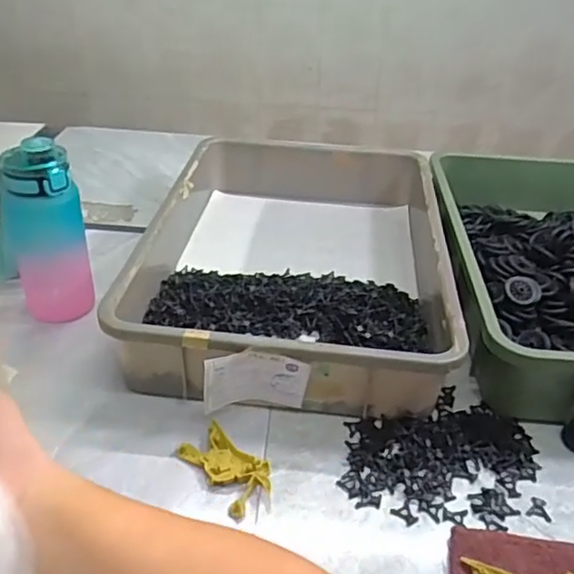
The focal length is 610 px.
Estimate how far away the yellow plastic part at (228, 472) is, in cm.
56.3
